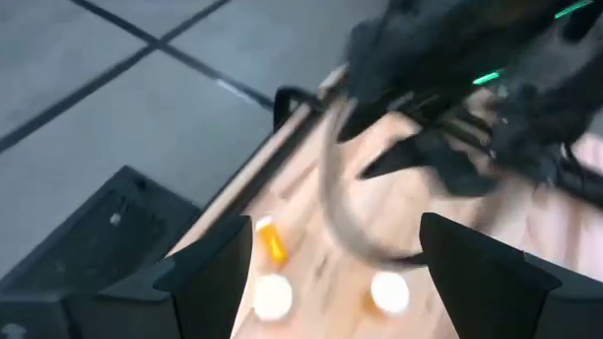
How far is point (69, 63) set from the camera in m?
1.776

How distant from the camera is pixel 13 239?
122.4 centimetres

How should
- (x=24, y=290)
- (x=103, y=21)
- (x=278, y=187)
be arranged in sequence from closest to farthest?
(x=278, y=187) → (x=24, y=290) → (x=103, y=21)

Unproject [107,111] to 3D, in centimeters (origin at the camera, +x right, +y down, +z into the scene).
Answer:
(-98.2, -29.2, 162.1)

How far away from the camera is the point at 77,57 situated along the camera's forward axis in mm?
1808

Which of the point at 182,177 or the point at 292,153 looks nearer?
the point at 292,153

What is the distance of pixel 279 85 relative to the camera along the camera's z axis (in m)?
1.877

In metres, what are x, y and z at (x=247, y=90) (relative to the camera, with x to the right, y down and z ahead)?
(-0.305, -0.450, 1.820)

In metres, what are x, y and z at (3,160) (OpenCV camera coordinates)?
(-1.309, -0.041, 1.404)

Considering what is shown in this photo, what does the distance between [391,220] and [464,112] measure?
0.311 meters

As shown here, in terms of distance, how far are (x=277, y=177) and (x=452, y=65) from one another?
1.194 feet

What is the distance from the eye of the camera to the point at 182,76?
1825 millimetres

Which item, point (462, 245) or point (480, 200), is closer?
point (462, 245)

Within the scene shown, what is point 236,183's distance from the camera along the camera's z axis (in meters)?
0.509

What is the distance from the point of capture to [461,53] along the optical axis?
7.90 inches

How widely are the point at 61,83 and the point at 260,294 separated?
6.226 feet

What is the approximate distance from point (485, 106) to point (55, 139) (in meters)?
1.749

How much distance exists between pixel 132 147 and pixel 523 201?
5.074ft

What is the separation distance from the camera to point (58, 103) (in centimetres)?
161.3

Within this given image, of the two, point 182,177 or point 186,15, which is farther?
point 186,15

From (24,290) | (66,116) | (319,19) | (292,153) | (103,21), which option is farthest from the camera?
(319,19)

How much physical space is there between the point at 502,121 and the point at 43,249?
0.979 metres

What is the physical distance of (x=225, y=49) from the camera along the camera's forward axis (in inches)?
78.69
